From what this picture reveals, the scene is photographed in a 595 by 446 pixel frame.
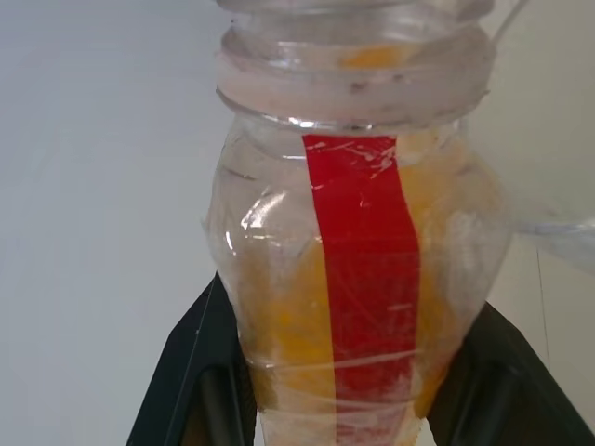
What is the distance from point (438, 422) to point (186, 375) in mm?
48

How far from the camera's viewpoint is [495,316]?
0.07 meters

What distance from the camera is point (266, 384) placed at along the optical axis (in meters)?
0.07

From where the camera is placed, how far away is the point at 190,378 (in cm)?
5.7

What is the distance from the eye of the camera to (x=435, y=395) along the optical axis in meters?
0.07

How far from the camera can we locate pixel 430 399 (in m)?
0.07

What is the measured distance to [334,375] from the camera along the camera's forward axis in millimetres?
61

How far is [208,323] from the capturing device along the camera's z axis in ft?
0.21

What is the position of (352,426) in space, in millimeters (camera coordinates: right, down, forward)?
(10, 37, 66)

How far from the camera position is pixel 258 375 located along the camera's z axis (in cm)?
6.6

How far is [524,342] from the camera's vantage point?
0.07 m

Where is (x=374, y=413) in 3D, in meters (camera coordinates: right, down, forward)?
(0.014, 0.034, 0.065)

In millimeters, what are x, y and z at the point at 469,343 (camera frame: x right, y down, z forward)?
(30, 21, 64)
